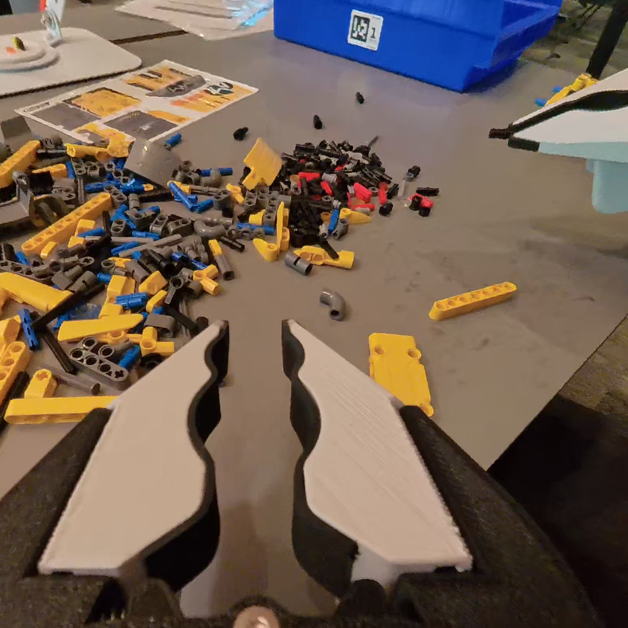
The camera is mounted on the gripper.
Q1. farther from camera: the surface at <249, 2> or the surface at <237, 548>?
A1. surface at <249, 2>

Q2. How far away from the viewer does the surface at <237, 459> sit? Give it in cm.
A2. 15.9

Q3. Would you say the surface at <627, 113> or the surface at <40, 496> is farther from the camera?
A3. surface at <627, 113>

